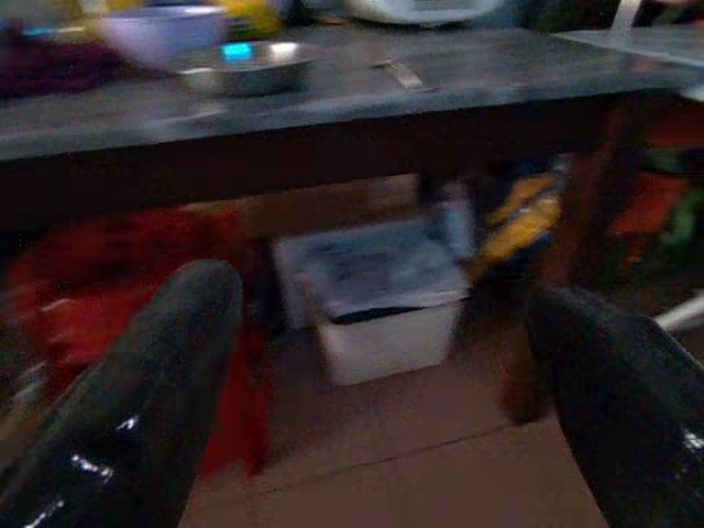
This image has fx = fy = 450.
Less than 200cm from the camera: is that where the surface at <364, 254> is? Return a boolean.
True
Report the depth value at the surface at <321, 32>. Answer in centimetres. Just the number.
84.2
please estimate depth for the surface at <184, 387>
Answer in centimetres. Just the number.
6.8
